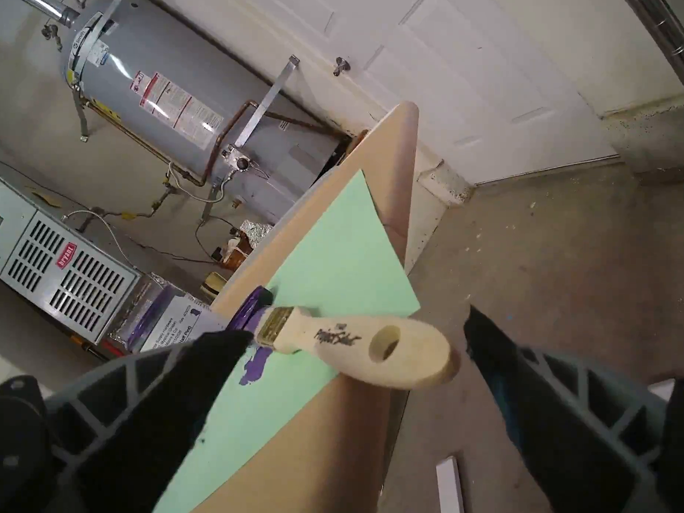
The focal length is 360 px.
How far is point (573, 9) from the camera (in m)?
0.70
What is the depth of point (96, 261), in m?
1.39
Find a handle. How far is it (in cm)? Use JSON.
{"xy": [377, 344], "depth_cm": 10.0}
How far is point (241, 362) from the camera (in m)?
0.25
